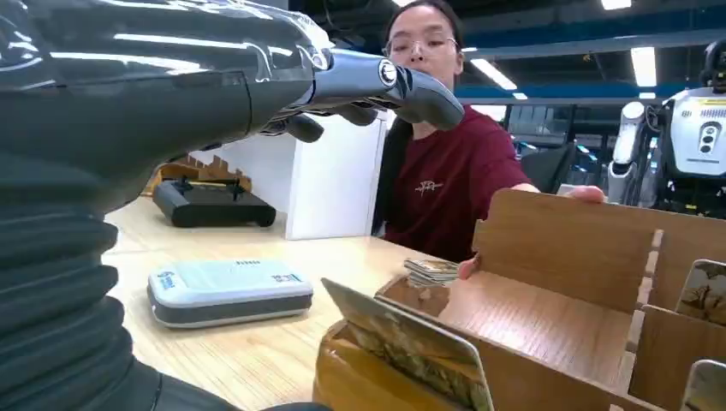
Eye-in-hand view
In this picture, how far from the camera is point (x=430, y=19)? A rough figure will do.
29 in
